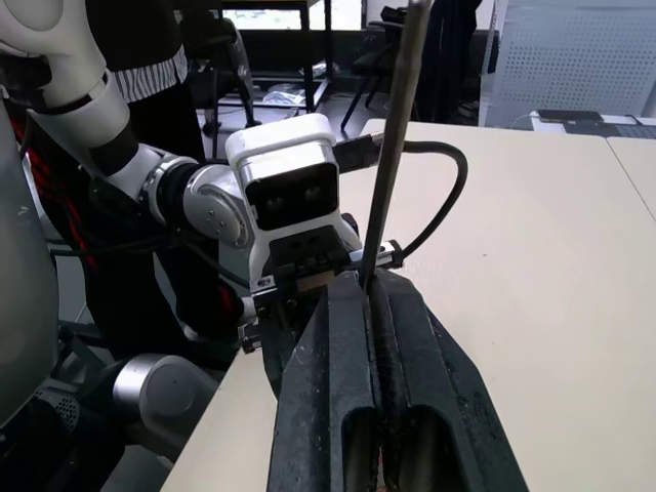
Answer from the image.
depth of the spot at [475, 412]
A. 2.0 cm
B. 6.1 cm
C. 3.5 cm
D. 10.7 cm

B

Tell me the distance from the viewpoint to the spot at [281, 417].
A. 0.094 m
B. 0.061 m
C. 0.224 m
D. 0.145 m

B

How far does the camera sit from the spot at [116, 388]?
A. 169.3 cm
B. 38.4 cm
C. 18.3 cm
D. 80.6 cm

B

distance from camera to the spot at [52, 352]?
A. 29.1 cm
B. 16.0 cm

A

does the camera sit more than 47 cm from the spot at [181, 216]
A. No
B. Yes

A

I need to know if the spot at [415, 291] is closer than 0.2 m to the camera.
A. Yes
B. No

A

